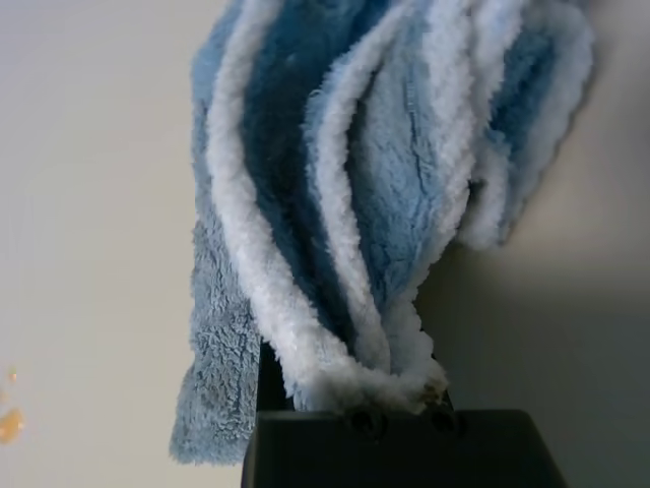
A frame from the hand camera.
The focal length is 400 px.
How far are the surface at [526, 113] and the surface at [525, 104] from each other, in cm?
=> Around 0.3 cm.
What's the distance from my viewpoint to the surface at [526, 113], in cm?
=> Depth: 12.3 cm.
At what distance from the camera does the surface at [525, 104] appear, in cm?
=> Close to 12.3 cm.
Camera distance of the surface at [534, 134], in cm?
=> Looks like 12.4 cm.
